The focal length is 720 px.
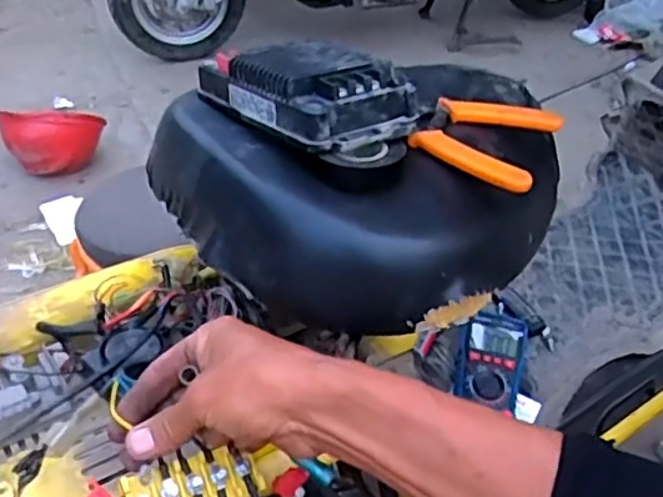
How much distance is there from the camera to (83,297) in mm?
588

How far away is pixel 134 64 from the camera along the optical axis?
6.602 ft

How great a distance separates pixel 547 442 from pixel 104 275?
400 millimetres

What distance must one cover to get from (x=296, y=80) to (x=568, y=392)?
482mm

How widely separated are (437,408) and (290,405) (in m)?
0.080

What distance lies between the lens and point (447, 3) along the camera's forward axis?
1970mm

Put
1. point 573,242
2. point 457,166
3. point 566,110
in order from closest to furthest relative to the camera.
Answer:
1. point 457,166
2. point 573,242
3. point 566,110

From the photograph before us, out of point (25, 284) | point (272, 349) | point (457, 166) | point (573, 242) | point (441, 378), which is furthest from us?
point (25, 284)

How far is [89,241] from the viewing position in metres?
1.184

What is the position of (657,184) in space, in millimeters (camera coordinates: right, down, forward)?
(441, -87, 955)

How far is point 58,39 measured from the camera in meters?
2.089

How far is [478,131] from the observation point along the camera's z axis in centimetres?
51.4

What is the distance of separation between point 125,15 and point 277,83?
1.622 meters

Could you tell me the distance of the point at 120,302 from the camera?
0.581m

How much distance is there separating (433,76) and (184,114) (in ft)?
0.637

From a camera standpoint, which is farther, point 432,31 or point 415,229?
point 432,31

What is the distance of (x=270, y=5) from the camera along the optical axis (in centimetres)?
196.6

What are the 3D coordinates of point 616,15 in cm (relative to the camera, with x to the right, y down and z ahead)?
(81.3, -66.5, 201.8)

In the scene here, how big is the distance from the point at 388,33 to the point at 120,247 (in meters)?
1.182

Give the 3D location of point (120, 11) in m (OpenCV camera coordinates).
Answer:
(-0.549, -0.617, 1.897)

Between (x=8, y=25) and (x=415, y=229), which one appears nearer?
(x=415, y=229)

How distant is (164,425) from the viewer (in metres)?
0.428

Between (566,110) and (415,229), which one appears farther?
(566,110)
